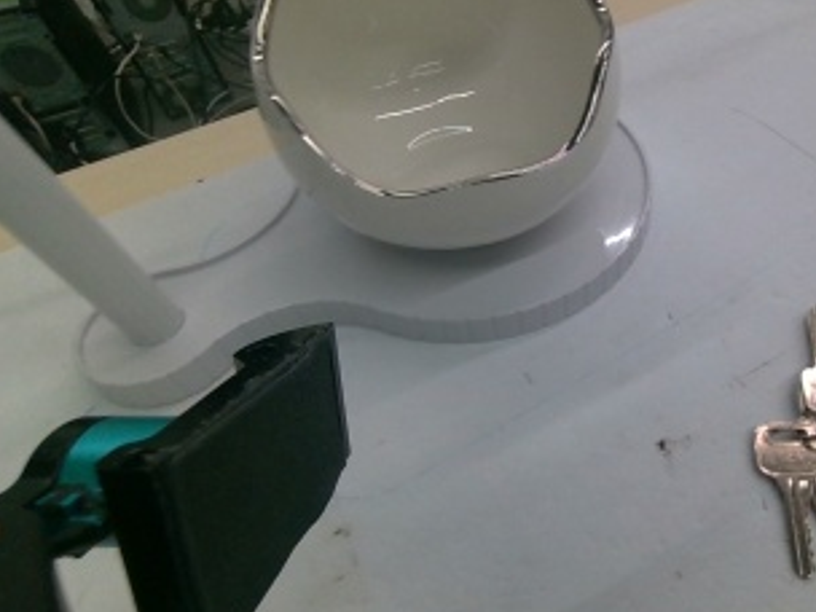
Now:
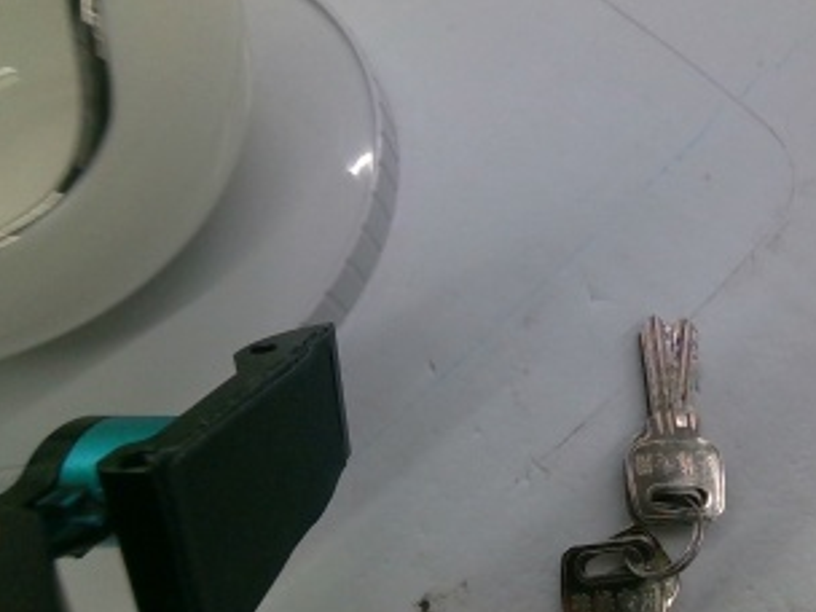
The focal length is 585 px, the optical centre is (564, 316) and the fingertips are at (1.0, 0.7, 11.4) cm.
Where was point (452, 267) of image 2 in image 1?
[683, 266]
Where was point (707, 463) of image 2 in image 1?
out of view
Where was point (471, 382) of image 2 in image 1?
[694, 329]
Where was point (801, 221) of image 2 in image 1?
out of view
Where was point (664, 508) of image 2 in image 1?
out of view
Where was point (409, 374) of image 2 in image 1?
[654, 318]
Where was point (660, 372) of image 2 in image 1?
out of view
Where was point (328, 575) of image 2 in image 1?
[600, 418]
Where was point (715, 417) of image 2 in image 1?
out of view
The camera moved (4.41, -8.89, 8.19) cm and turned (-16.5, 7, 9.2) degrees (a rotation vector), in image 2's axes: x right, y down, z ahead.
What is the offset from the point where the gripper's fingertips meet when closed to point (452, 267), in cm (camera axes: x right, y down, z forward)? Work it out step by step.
Same point in image 1: (683, 266)
Lens distortion: small
Corrected for the turn = (683, 266) rotated by (16.5, -7, -9.2) degrees = (592, 76)
Disparity in y = 76 - 267 = -191 px
Pixels from centre = 76 - 316 = -240 px
Depth = (focal length * move down - pixels from centre * move ahead) / disparity = (585 * (-8.89) - (-240) * 8.19) / (-191) = (-5200.65 - (-1965.6)) / (-191) = -3235.05 / (-191) = 16.9 cm
Right of the camera = (x - centre x) * depth / focal length = (452 - 564) * 16.9 / 585 = -3.2 cm
Down from the camera = (y - centre y) * depth / focal length = (267 - 316) * 16.9 / 585 = -1.4 cm
From the fingertips = (right, down, depth) - fingertips = (-3.2, -1.4, 16.9) - (1.0, 0.7, 11.4) = (-4.2, -2.1, 5.5) cm
Would closing now pinch that exact spot? no
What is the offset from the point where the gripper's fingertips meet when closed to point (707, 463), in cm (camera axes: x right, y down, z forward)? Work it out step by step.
Same point in image 1: out of view, so can't triangulate
Estimated depth: about 14.4 cm
Right of the camera = (x - centre x) * depth / focal length = (707 - 564) * 14.4 / 585 = 3.5 cm
Down from the camera = (y - centre y) * depth / focal length = (463 - 316) * 14.4 / 585 = 3.6 cm
From the fingertips = (right, down, depth) - fingertips = (3.5, 3.6, 14.4) - (1.0, 0.7, 11.4) = (2.5, 2.9, 3.0) cm
Would closing now pinch that exact spot? no
